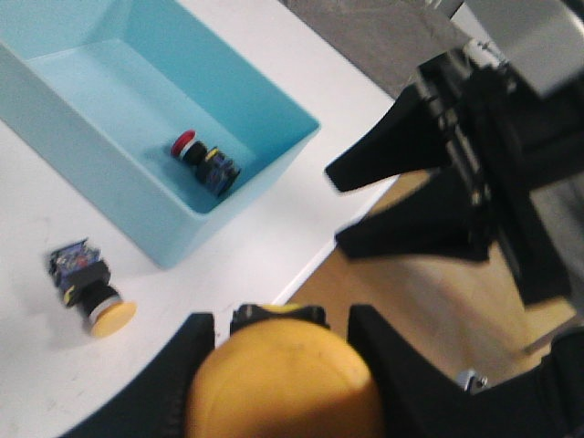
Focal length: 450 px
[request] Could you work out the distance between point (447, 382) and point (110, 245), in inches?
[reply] 15.6 in
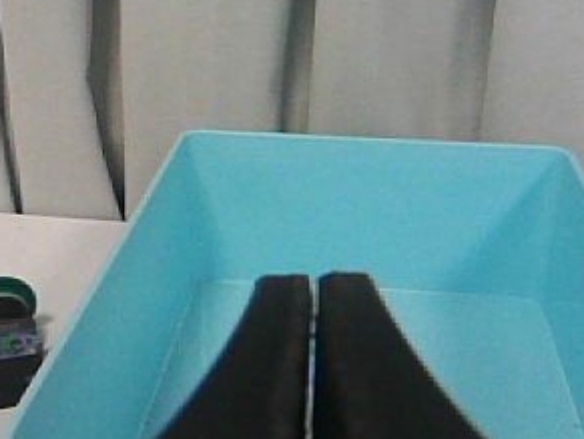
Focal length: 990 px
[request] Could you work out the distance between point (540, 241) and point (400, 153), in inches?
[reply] 4.0 in
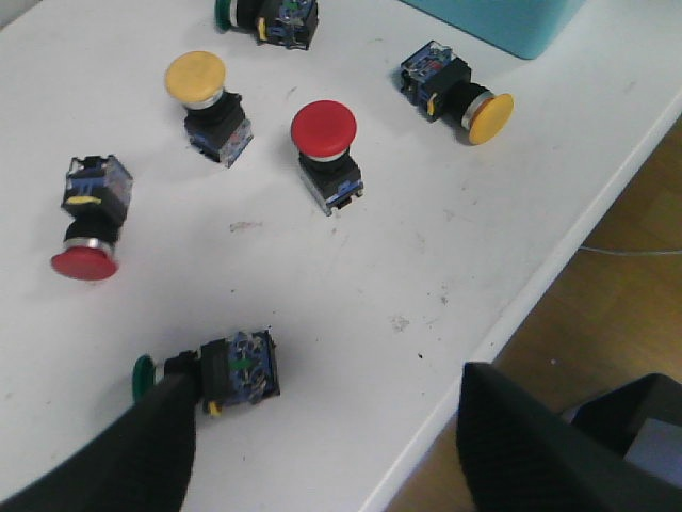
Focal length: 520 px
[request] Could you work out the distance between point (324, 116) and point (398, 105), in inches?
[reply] 4.1 in
